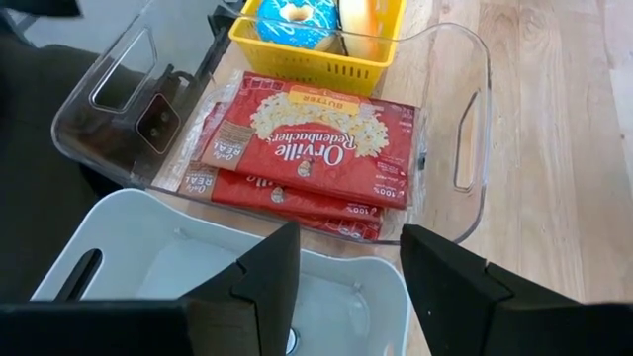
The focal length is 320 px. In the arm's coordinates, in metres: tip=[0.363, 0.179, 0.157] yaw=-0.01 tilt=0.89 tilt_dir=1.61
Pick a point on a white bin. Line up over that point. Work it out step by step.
White bin: pixel (118, 246)
Going straight down, the gripper lands at: (342, 305)
Error right in the image ≈ -0.150 m
Error up in the image ≈ 0.028 m
Image right, in the arm's axes = (cos(yaw), sin(yaw)) = (cos(-0.01), sin(-0.01)) = (1.000, -0.010)
Image up, in the arm's axes = (-sin(yaw), cos(yaw)) = (0.010, 1.000)
Move = error right × image right + error up × image up = -0.150 × (1.000, -0.010) + 0.028 × (0.010, 1.000) = (-0.150, 0.030) m
New position = tip + move = (0.363, 0.179) + (-0.150, 0.030) = (0.213, 0.209) m
Distance to move = √((-0.150)² + 0.030²) = 0.153 m
Lined up already (within 0.02 m)? 0.153 ≥ 0.02, so no
